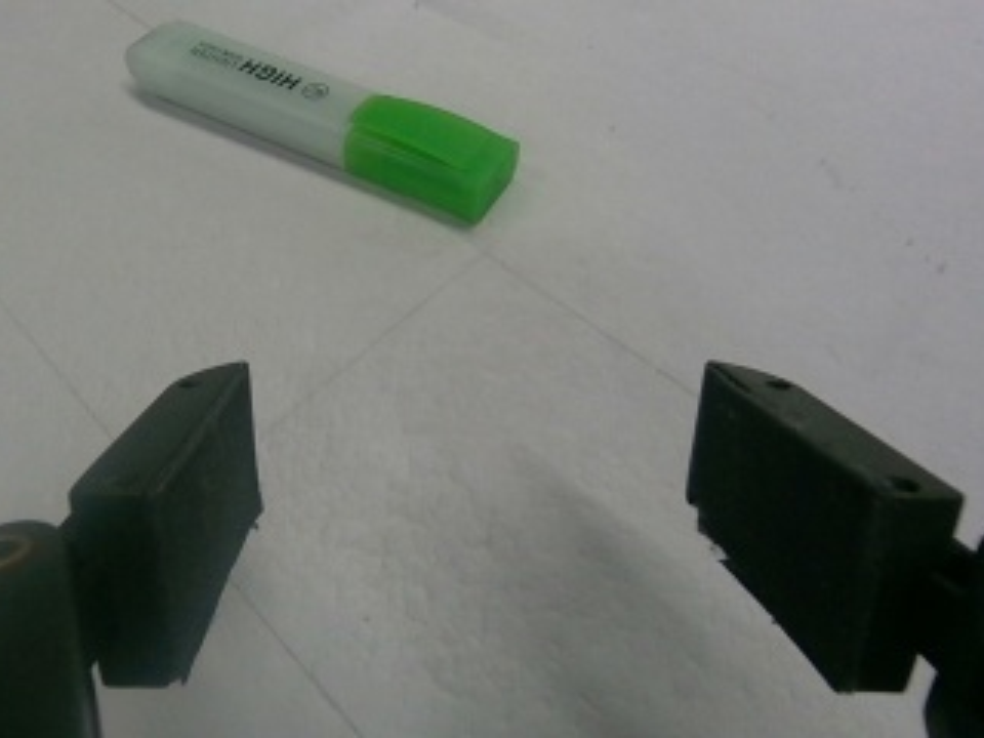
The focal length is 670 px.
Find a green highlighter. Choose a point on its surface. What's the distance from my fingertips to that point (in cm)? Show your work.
Where the fingertips would meet: pixel (466, 407), depth ≈ 11.2 cm
Green highlighter: pixel (404, 146), depth ≈ 16.8 cm
Forward = object depth − fingertip depth = 16.8 − 11.2 = 5.6 cm
Right of the fingertips ≈ -1.1 cm
Down from the fingertips ≈ -6.2 cm
Straight-line distance = √(forward² + right² + down²) = √(5.6² + (-1.1)² + (-6.2)²) = 8.4 cm
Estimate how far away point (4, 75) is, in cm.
21.4
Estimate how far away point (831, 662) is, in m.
0.072
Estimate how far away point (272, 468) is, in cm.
13.7
